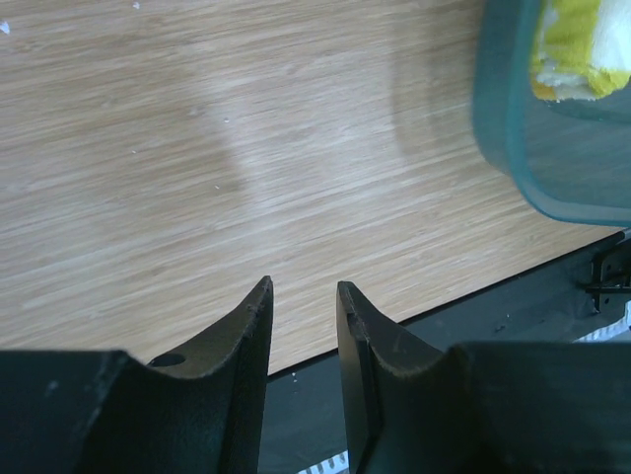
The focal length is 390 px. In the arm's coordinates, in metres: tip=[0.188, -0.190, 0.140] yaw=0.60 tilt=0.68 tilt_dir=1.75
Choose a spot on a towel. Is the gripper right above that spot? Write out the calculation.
Towel: pixel (582, 51)
Spot straight below the gripper: (250, 218)
Error right in the picture: about 0.165 m
Error up in the picture: about 0.100 m
Picture right, in the arm's axes = (cos(yaw), sin(yaw)) = (cos(0.60), sin(0.60)) = (0.825, 0.565)
Picture up, in the arm's axes = (-sin(yaw), cos(yaw)) = (-0.565, 0.825)
Move = error right * picture right + error up * picture up = 0.165 * (0.825, 0.565) + 0.100 * (-0.565, 0.825) = (0.080, 0.176) m
Target = tip + move = (0.188, -0.190) + (0.080, 0.176) = (0.268, -0.014) m
Length of the move = sqrt(0.080^2 + 0.176^2) = 0.193 m
Lined up (within 0.02 m)? 0.193 >= 0.02, so no
